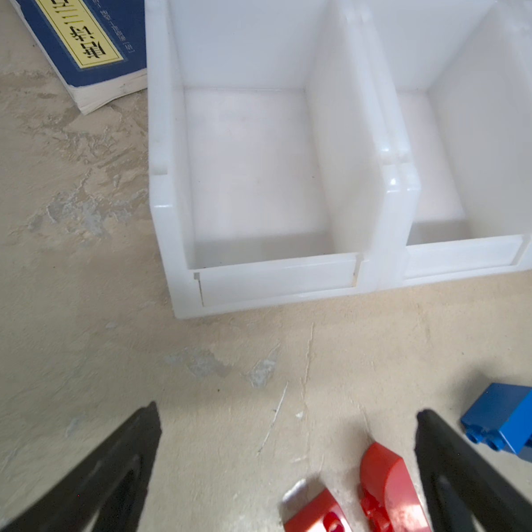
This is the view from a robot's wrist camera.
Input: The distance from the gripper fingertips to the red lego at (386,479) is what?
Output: 4.0 inches
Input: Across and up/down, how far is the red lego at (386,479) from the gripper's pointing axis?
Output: right: 2.1 inches, then down: 3.2 inches
